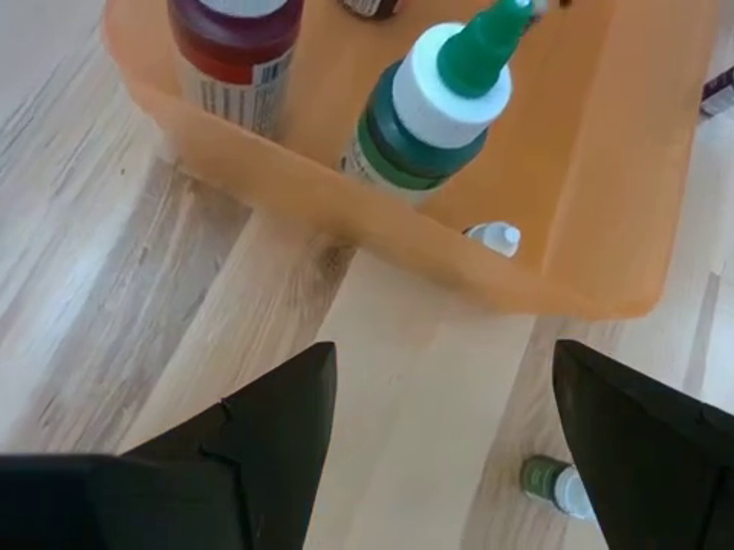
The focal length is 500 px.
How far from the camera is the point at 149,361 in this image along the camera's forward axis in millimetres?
180

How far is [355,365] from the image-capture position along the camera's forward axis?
198 mm

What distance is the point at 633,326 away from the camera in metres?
0.237

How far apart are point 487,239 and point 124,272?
0.131 metres

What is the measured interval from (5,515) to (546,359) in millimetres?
214

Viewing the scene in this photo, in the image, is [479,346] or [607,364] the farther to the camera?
[479,346]

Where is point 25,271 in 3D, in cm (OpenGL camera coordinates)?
(-11.6, 0.1, -17.6)

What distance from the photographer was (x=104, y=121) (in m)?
0.192

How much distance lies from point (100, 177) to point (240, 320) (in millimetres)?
72

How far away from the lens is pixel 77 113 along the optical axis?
19.0 centimetres

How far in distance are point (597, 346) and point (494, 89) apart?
157mm

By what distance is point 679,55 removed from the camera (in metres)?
0.206

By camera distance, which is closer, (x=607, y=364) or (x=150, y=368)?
(x=607, y=364)

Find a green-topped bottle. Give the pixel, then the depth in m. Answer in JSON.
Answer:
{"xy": [438, 100], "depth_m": 0.117}

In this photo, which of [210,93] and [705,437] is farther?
[210,93]

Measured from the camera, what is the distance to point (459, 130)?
4.78 inches

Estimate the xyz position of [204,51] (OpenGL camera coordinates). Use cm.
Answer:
(-4.2, 5.7, -13.1)

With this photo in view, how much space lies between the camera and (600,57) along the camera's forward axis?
264mm
